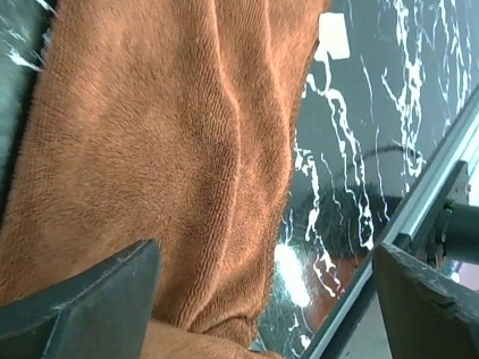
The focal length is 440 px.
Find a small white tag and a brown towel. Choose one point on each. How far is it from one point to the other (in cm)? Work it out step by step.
Small white tag: pixel (333, 30), depth ≈ 28.4 cm
Brown towel: pixel (159, 138), depth ≈ 17.8 cm
Difference across the image ≈ 11.9 cm
Depth difference = 28.4 - 17.8 = 10.6 cm
Straight-line distance = √(difference across the image² + depth difference²) = √(11.9² + 10.6²) = 15.9 cm
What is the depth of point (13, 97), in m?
0.14
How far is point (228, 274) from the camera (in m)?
0.22
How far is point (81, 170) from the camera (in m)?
0.16
